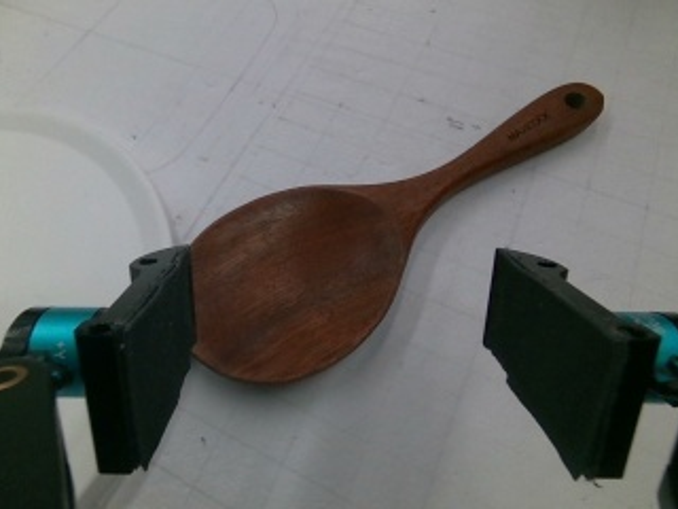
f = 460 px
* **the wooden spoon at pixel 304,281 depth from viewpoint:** 17.3 centimeters
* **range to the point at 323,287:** 17.2 centimeters
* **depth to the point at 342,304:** 16.9 centimeters
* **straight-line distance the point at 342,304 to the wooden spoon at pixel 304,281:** 1.7 centimeters
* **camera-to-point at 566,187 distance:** 21.1 centimeters
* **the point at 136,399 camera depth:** 6.7 centimeters
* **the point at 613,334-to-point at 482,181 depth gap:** 13.9 centimeters
